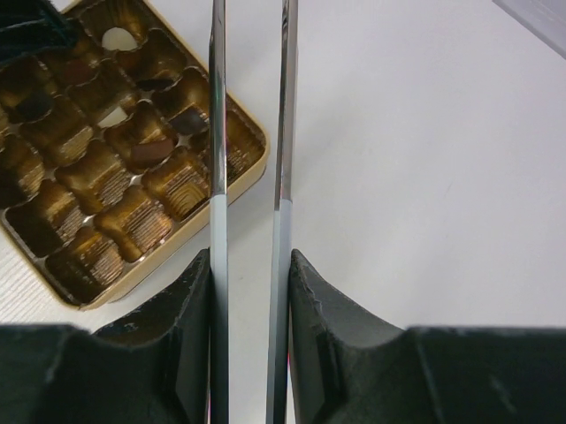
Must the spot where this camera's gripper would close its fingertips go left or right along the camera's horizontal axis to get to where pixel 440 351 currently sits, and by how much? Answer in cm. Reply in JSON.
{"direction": "right", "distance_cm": 2.6}

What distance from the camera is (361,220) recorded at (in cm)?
36.5

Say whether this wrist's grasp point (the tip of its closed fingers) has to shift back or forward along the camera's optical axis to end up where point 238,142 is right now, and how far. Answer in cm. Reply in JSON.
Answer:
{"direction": "forward", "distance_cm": 15.4}

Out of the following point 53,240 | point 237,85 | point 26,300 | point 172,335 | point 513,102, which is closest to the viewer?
point 172,335

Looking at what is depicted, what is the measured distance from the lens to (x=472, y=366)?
33mm

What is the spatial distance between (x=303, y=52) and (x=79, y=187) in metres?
0.258

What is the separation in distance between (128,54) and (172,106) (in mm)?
53

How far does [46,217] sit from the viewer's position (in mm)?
265

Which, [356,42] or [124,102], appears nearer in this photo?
[124,102]

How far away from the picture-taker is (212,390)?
4.29 inches

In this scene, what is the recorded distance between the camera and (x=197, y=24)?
1.239 ft

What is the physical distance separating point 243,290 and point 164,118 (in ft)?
0.512

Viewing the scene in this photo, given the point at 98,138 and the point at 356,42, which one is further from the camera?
the point at 356,42

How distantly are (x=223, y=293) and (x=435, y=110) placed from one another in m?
0.374

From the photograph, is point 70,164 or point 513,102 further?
point 513,102

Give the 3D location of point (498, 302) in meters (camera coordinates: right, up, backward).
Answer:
(0.204, -0.086, -0.377)

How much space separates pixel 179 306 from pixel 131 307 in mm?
240

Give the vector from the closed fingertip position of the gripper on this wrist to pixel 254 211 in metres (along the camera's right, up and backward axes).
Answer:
(-0.014, 0.018, -0.193)

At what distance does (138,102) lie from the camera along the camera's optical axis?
29.5cm

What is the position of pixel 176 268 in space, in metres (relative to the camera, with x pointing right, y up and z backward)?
(-0.090, -0.048, -0.315)

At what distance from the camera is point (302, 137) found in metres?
0.373

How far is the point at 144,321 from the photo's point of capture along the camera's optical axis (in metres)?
0.076

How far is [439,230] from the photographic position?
15.00 inches

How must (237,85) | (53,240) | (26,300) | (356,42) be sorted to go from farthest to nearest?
1. (356,42)
2. (237,85)
3. (26,300)
4. (53,240)

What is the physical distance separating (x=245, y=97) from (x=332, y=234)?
15.6 centimetres

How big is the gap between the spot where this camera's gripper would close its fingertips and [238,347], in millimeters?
188

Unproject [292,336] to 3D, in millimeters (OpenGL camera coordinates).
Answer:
(2, -34, -104)
